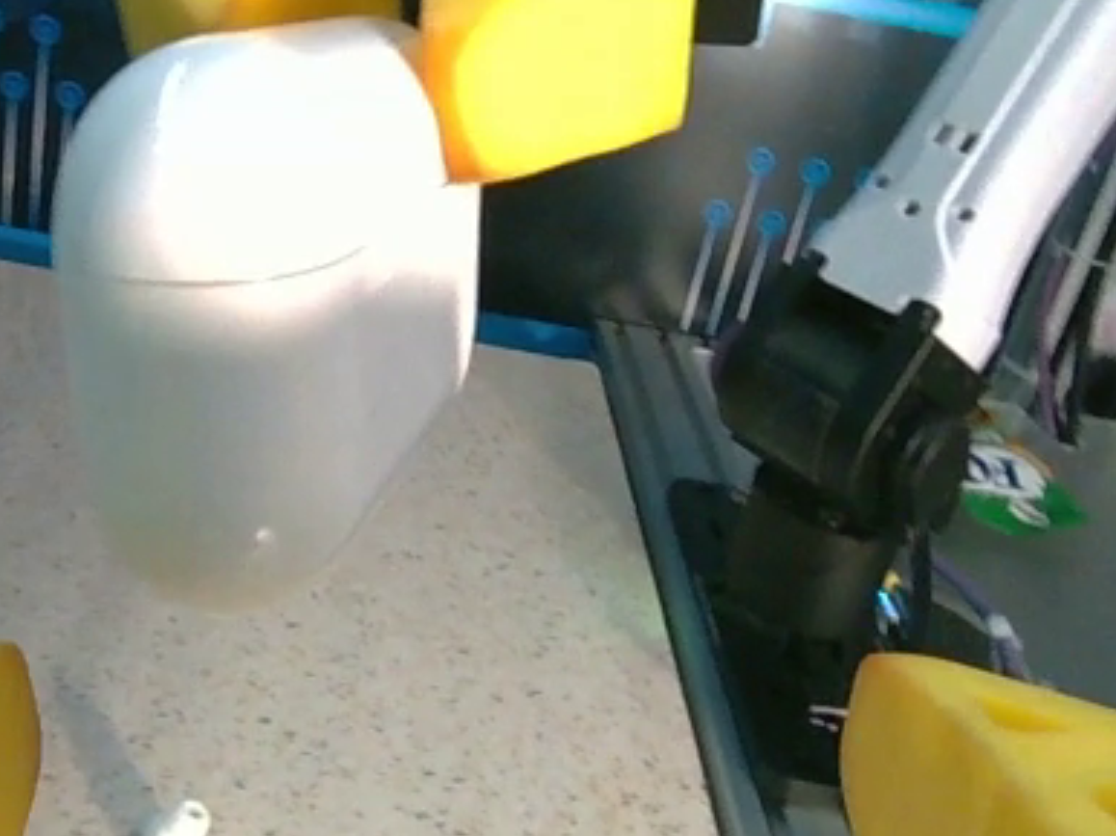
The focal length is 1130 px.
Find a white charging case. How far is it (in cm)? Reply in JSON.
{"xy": [264, 232], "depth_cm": 7.3}
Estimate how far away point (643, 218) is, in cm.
74.2
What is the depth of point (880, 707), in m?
0.09
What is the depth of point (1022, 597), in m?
0.53
